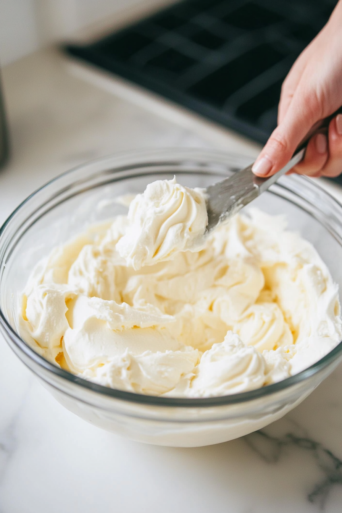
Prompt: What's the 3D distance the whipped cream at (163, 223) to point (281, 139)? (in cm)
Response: Roughly 10 centimetres.

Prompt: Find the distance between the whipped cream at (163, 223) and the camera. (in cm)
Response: Roughly 48 centimetres.

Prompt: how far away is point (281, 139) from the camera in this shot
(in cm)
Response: Roughly 49 centimetres.

